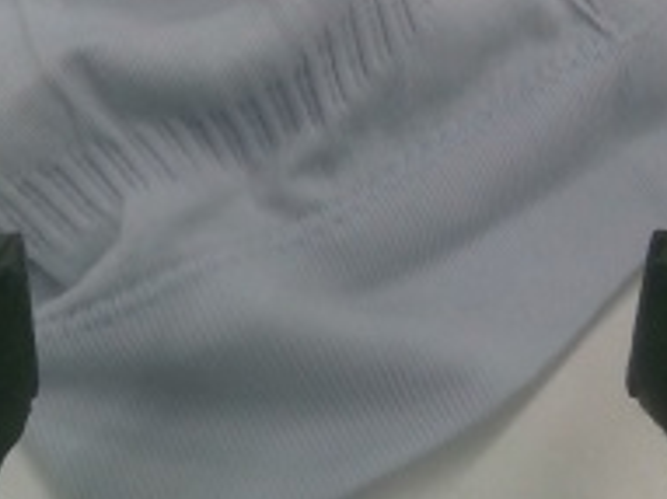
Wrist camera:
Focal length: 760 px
Quick one: depth of the surface at (420, 329)?
[A] 306 millimetres
[B] 177 millimetres
[C] 530 millimetres
B
Tell me how far it is between the surface at (389, 273) and the surface at (274, 29).
[A] 47 millimetres
[B] 65 millimetres
B
Roughly how far is the surface at (480, 462) from the surface at (420, 329) in the actual scene?
[A] 32 millimetres
[B] 17 millimetres
A
Okay, how far behind the surface at (480, 462) does the surface at (602, 102) sit?
[A] 112 millimetres
[B] 46 millimetres
[C] 72 millimetres
[D] 173 millimetres
B
I'm trying to figure out if the surface at (560, 19) or the surface at (424, 183) is closer to the camera. Which?
[A] the surface at (560, 19)
[B] the surface at (424, 183)
B
